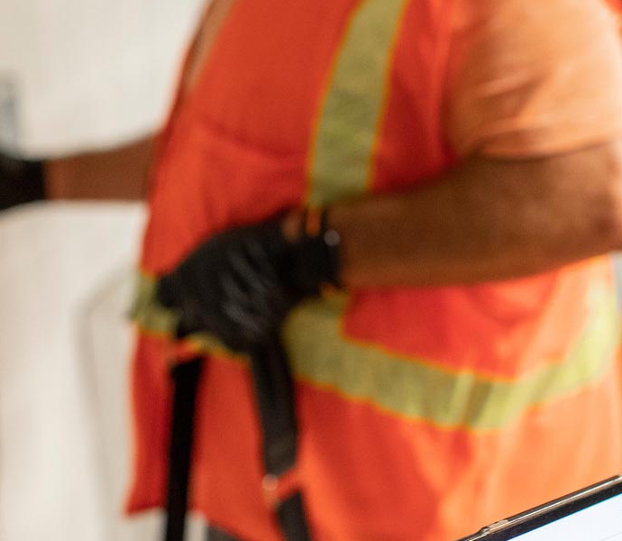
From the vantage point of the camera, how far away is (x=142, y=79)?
71.6 inches

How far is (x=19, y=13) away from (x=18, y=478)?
24.2 inches

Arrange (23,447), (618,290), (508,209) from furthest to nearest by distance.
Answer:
(618,290), (23,447), (508,209)

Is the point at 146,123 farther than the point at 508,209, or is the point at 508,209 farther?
the point at 146,123

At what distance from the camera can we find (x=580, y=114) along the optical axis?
83 centimetres

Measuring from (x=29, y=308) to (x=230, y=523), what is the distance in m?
0.45

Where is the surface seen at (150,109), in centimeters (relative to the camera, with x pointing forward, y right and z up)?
(187, -30, 30)

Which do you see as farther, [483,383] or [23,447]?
[23,447]

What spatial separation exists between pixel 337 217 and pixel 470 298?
0.15 metres

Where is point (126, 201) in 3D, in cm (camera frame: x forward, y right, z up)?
(126, -23, 9)

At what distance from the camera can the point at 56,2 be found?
1444 millimetres

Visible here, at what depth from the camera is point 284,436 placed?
0.98 m

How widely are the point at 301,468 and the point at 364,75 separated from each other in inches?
15.6

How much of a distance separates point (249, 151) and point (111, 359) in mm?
747

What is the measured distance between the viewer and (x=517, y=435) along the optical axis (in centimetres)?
96

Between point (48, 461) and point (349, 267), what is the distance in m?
0.69

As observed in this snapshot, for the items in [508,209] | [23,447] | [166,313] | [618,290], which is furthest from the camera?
[618,290]

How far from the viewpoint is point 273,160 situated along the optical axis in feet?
3.11

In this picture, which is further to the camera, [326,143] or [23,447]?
[23,447]

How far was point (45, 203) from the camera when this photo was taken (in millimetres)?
1219

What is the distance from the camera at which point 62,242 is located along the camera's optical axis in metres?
1.47

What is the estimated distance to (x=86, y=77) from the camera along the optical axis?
156cm

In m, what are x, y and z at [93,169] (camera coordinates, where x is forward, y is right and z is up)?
(1.24, -0.27, 0.13)
